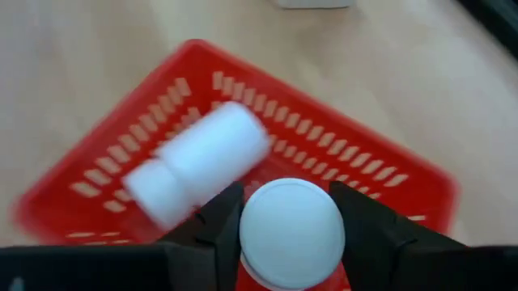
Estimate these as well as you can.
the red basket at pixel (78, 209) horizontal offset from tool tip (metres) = 0.091 left
